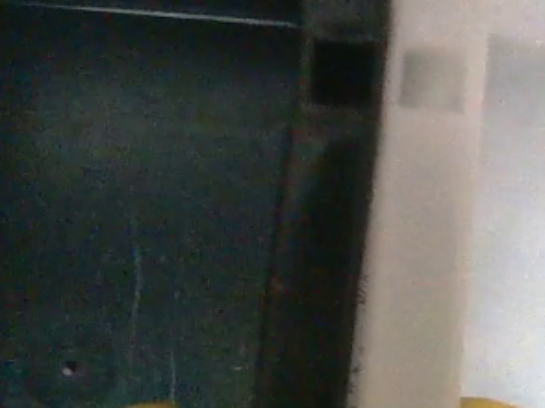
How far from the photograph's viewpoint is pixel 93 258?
0.523ft

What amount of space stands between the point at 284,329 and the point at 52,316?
0.315 ft

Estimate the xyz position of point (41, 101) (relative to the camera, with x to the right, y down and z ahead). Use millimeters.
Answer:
(-51, -23, 161)

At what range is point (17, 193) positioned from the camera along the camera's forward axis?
16.2 centimetres

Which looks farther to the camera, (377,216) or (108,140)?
(108,140)

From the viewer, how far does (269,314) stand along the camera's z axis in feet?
0.260

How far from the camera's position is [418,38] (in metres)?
0.077

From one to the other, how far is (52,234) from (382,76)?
0.343ft

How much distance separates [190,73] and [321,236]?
0.087 m

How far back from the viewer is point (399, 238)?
0.252 ft

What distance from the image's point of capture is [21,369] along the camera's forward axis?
0.162 metres

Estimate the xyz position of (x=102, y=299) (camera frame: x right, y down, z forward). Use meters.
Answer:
(-0.036, 0.020, 0.159)

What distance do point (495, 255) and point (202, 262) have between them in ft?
0.201

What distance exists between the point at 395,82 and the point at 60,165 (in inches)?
4.04

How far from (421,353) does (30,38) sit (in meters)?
0.121

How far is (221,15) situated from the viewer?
0.502ft

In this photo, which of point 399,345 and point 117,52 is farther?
point 117,52

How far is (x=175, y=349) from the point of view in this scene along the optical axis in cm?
15.7

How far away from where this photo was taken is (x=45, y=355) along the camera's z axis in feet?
0.528

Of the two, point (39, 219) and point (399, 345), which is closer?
point (399, 345)

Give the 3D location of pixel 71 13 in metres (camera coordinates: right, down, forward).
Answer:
(-0.044, -0.042, 0.159)
